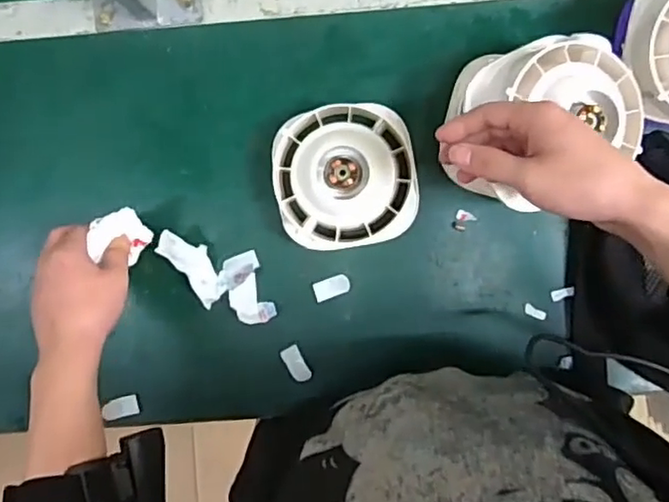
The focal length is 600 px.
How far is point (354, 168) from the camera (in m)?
0.543
